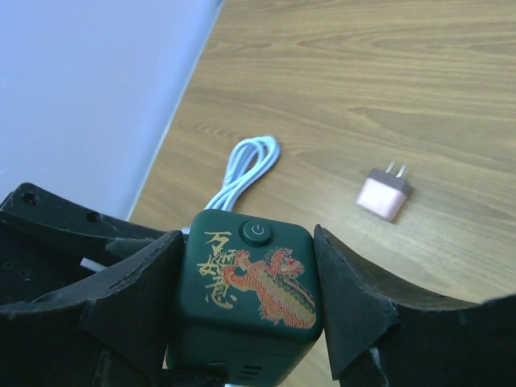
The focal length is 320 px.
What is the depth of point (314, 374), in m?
0.084
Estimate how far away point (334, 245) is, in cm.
11.4
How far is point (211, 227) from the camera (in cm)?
12.3
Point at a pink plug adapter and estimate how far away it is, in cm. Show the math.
Pixel: (385, 189)
Endpoints: (368, 177), (406, 198)
Span in the image = sqrt((406 - 368)^2 + (198 - 177)^2) = 43 px
Physical span: about 4.3 cm
Depth = focal length * physical span / span in the image = 320 * 4.3 / 43 = 32.0 cm
